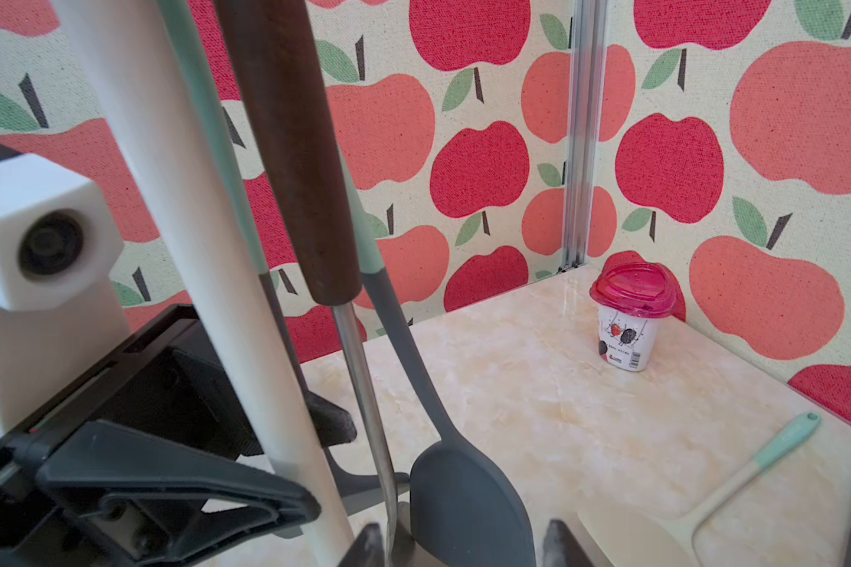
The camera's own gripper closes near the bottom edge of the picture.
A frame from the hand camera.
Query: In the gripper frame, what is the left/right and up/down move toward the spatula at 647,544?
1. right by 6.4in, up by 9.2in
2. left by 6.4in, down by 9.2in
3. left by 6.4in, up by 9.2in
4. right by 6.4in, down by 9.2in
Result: 4. right by 6.4in, down by 9.2in
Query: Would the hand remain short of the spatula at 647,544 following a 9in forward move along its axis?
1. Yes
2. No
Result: 2. No
